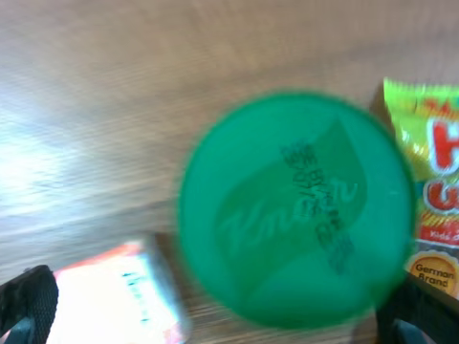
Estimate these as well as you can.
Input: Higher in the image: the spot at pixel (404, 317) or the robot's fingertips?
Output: the robot's fingertips
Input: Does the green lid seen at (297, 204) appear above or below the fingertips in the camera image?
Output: above
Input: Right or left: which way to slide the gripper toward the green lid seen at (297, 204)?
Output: right
